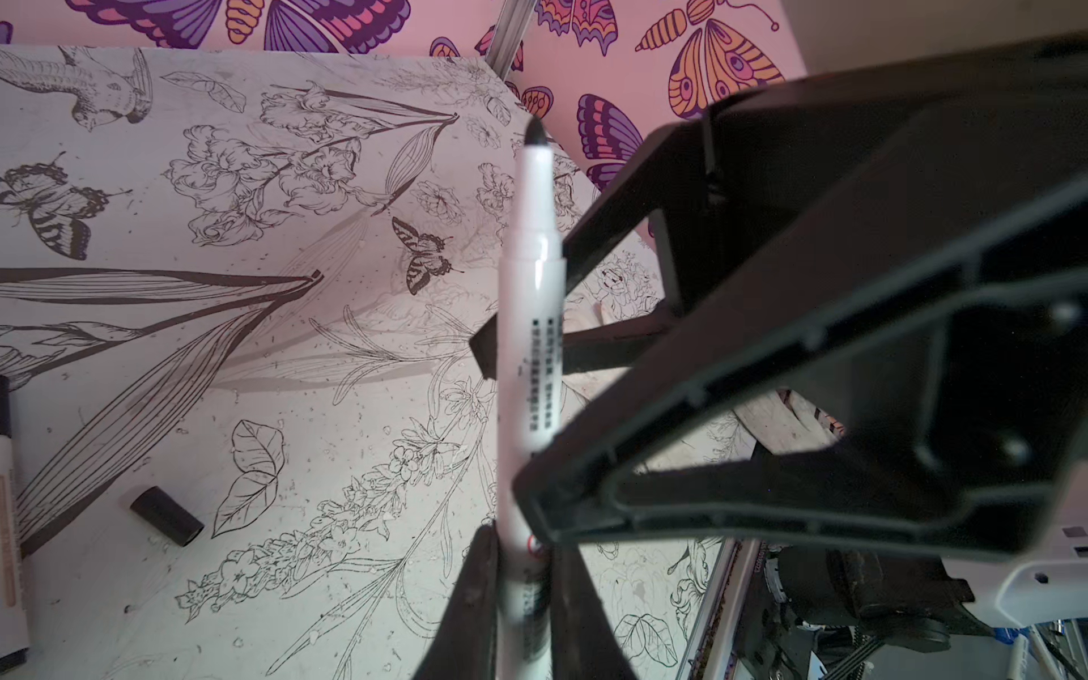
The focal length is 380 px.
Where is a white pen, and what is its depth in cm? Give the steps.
Pixel: (530, 263)
Endpoints: (497, 398), (560, 399)
Apparent span = sqrt((560 - 497)^2 + (399 - 398)^2) = 63 px
Real span ≈ 1.3 cm
Distance = focal length * real span / apparent span = 380 * 1.3 / 63 = 7.8 cm
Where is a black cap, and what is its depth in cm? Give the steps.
Pixel: (153, 506)
Endpoints: (140, 494), (193, 538)
Apparent span = sqrt((193 - 140)^2 + (538 - 494)^2) = 69 px
Real span ≈ 3.6 cm
Distance = focal length * real span / apparent span = 380 * 3.6 / 69 = 19.8 cm
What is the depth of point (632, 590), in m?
0.323
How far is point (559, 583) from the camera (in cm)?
7.0
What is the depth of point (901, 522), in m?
0.061
